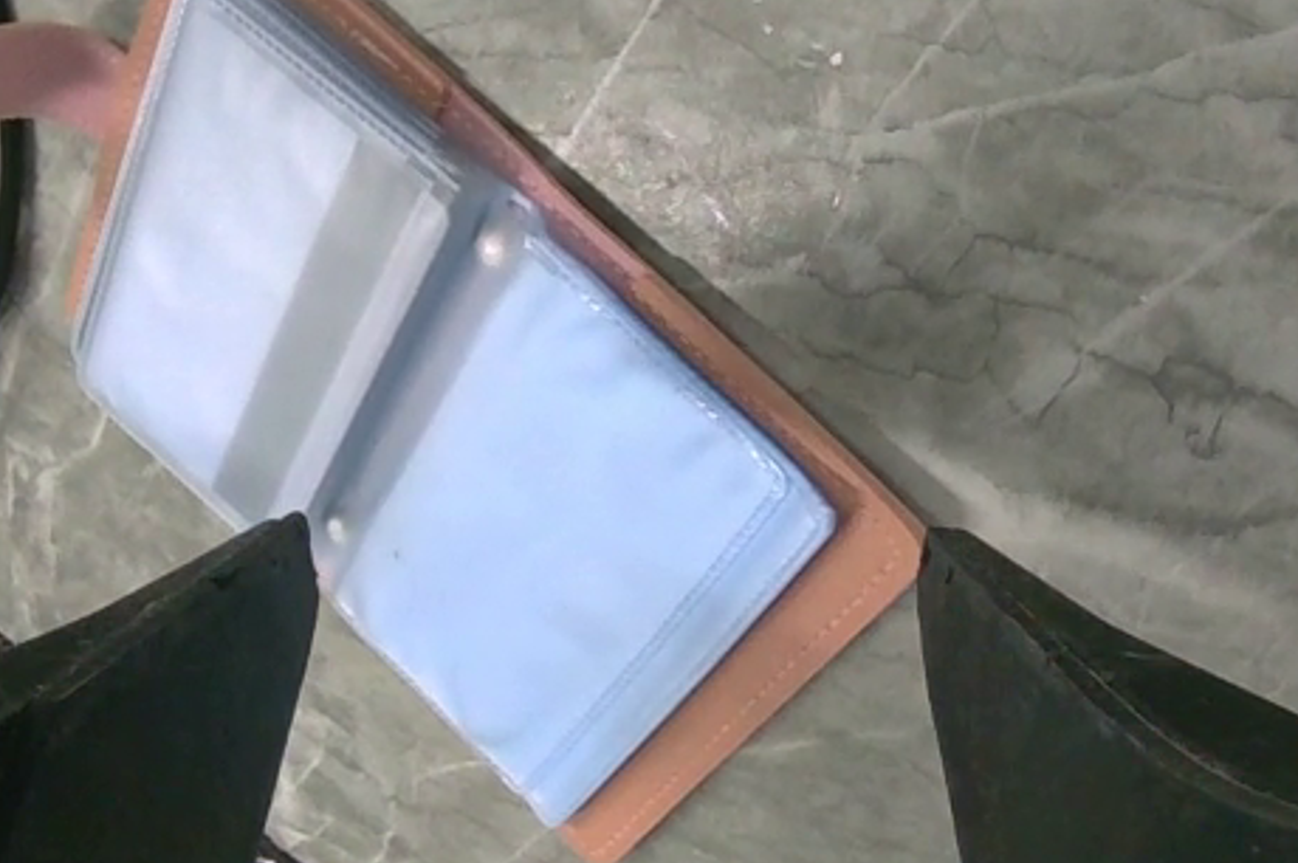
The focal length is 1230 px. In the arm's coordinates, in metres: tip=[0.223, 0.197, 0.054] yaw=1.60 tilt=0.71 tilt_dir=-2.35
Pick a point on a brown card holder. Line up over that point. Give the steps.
Brown card holder: pixel (856, 579)
Where the gripper would land: (740, 453)
Error right in the picture: about 0.015 m
Error up in the picture: about -0.019 m
Picture right, in the arm's axes = (cos(yaw), sin(yaw)) = (cos(1.60), sin(1.60)) = (-0.029, 1.000)
Picture up, in the arm's axes = (-sin(yaw), cos(yaw)) = (-1.000, -0.029)
Move = error right * picture right + error up * picture up = 0.015 * (-0.029, 1.000) + (-0.019) * (-1.000, -0.029) = (0.019, 0.016) m
New position = tip + move = (0.223, 0.197) + (0.019, 0.016) = (0.242, 0.213) m
Distance to move = sqrt(0.019^2 + 0.016^2) = 0.025 m
Lined up before moving (within 0.02 m)? 0.025 >= 0.02, so no
